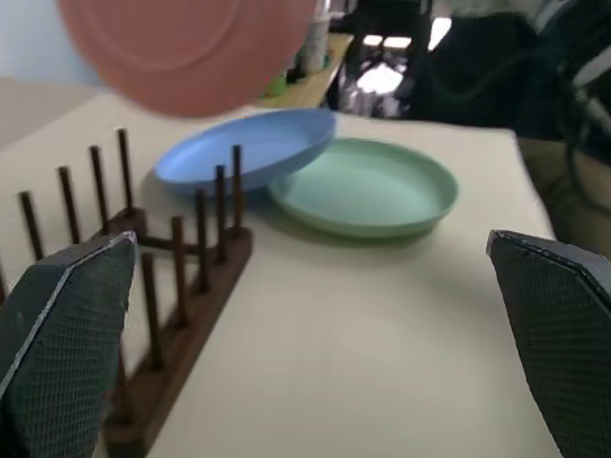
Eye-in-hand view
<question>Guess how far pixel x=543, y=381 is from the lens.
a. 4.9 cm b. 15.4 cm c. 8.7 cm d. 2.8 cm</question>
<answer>c</answer>
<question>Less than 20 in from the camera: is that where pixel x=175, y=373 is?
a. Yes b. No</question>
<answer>a</answer>
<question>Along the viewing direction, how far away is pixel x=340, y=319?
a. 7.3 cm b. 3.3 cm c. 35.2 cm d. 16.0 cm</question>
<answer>c</answer>
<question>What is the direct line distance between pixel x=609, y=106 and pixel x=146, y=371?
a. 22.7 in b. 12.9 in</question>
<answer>b</answer>
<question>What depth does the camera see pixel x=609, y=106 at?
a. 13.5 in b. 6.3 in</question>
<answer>a</answer>
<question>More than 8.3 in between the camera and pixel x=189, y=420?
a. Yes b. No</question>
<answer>a</answer>
